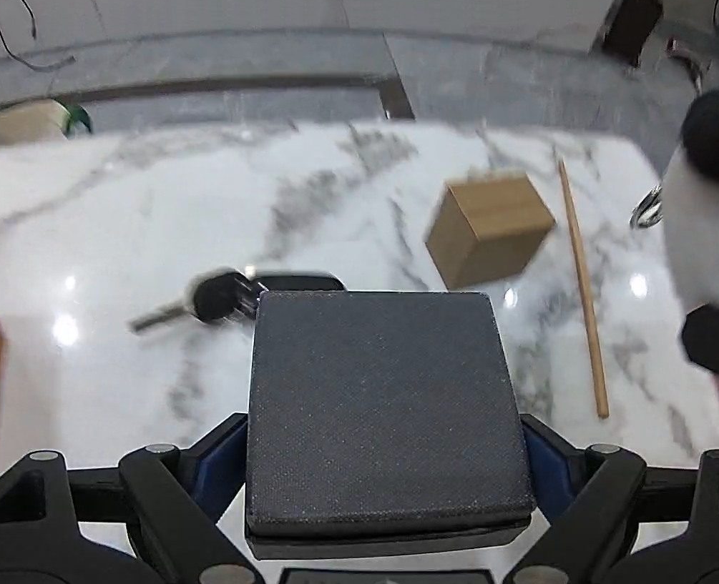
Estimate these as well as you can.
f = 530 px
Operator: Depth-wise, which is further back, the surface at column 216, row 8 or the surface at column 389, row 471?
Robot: surface at column 216, row 8
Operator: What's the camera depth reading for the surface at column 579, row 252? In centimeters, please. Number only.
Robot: 36.1
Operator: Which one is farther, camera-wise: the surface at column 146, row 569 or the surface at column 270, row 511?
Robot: surface at column 270, row 511
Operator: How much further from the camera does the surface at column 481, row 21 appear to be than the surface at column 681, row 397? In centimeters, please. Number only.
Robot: 90.0
